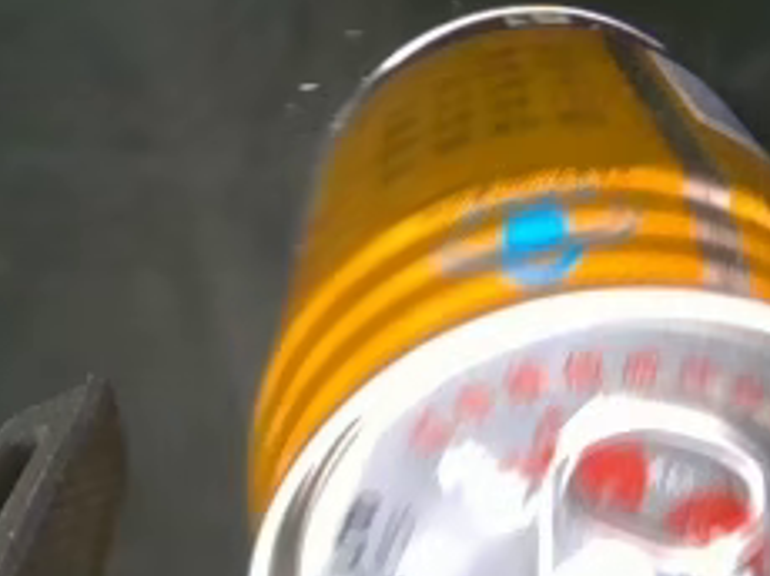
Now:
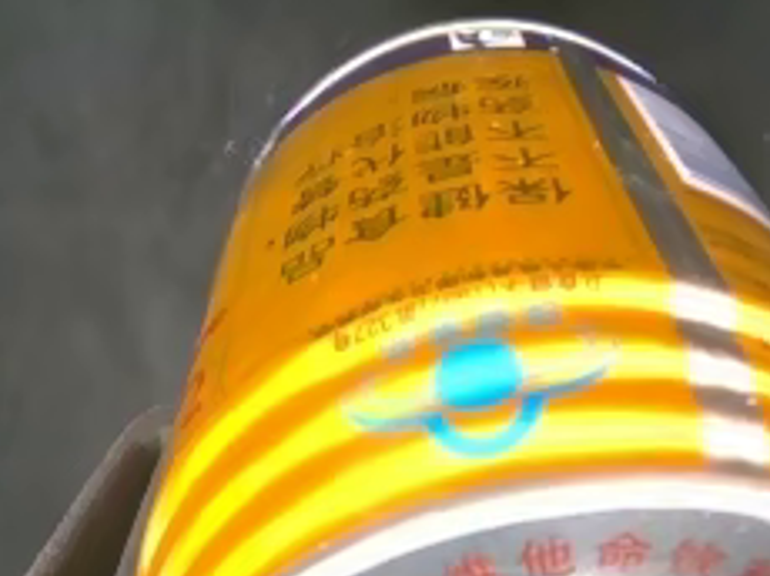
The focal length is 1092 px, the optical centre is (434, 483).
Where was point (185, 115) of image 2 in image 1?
[260, 34]
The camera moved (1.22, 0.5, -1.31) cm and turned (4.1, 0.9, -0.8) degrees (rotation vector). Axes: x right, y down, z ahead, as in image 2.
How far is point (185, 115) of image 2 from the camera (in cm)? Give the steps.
Same point in image 1: (260, 34)
Lens distortion: small
Without the rotation = (260, 34) rotated by (-4.1, -0.9, 0.8) degrees = (253, 119)
Disparity in x = 253 − 185 = 68 px
Pixels from centre = 253 − 434 = -181 px
Depth = (focal length × move right − pixels from centre × move ahead) ÷ disparity = (1092 × 1.22 − (-181) × (-1.31)) ÷ 68 = (1332.24 − 237.11) ÷ 68 = 1095.13 ÷ 68 = 16.1 cm
